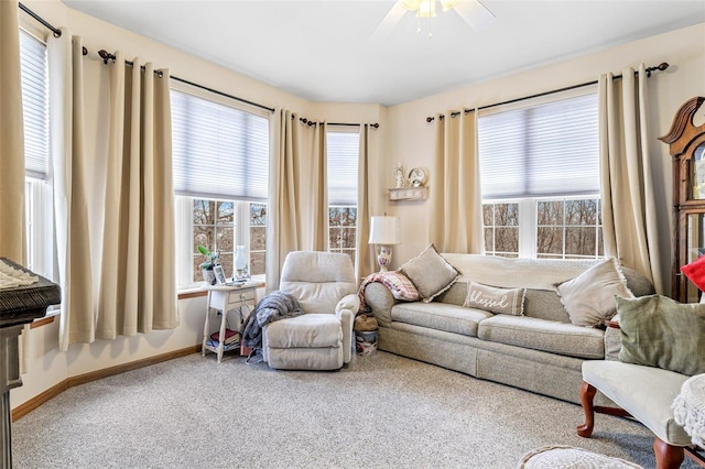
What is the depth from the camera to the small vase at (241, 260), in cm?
371.3
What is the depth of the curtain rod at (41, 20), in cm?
241.0
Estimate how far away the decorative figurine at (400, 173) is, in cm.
460.9
